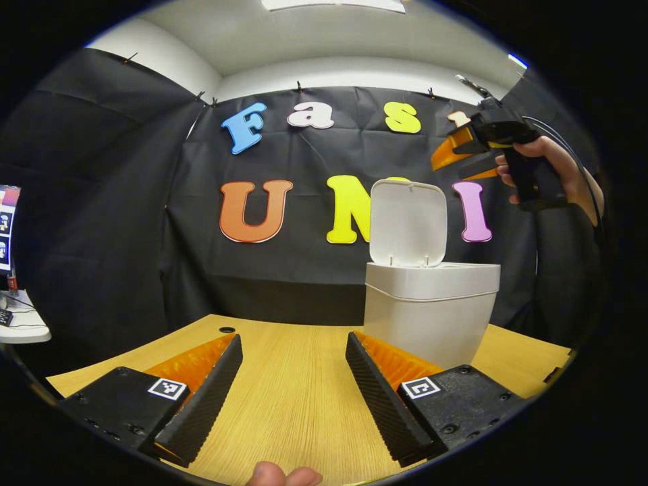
Say how much deeper point (310, 190) sits than point (290, 324). Report lengths in millimeters. Just the number. -> 116
point (384, 269) further than 400 mm from cam
Yes or no? -> No.
what depth is point (237, 236) at
Report lengths in millimeters. Just the number. -> 783
depth of point (242, 216)
Report lengths in millimeters. Just the number. -> 803
What distance separates point (304, 159) from the camera in millimeters? Just the number. -> 849
Depth estimate for point (163, 121), please. Report lengths in millimeters. Just the number. -> 612
